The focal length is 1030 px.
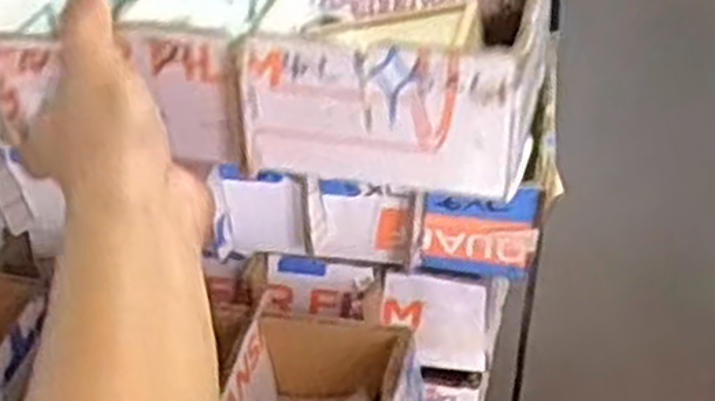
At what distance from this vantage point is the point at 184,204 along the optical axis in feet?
1.457

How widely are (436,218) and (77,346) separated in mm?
248

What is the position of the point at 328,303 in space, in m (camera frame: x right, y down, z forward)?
(-0.018, 0.063, 0.629)

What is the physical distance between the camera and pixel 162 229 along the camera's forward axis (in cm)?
42.1

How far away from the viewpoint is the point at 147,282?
40.1cm

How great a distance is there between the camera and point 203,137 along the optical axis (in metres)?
0.508

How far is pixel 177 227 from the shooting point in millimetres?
430

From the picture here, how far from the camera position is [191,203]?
44.9cm

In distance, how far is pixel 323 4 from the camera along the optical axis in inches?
22.96

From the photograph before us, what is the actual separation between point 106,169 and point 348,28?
197mm

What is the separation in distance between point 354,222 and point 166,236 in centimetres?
17.9

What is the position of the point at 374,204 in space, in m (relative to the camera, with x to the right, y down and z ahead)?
(0.010, 0.003, 0.570)

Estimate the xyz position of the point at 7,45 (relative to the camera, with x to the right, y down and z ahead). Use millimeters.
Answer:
(-162, -71, 495)

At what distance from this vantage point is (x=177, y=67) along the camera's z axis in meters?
0.491

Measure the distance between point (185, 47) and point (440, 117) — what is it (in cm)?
12.0

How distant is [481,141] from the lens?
18.61 inches

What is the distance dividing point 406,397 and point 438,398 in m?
0.139
